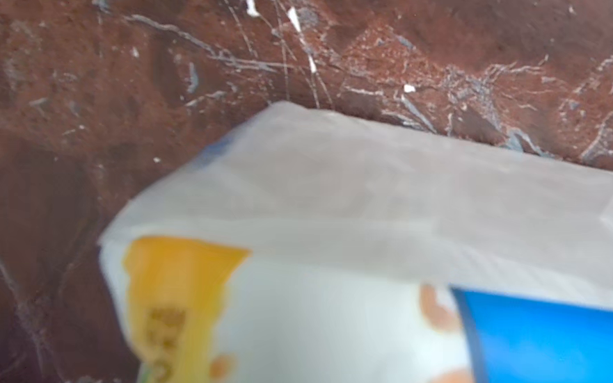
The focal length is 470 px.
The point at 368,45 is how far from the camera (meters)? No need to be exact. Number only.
0.11

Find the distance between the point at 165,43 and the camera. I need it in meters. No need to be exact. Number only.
0.13

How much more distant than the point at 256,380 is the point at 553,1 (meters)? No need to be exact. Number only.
0.03

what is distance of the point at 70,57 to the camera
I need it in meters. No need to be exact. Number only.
0.14

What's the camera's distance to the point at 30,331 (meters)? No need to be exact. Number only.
0.18

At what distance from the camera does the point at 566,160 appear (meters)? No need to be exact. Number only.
0.11

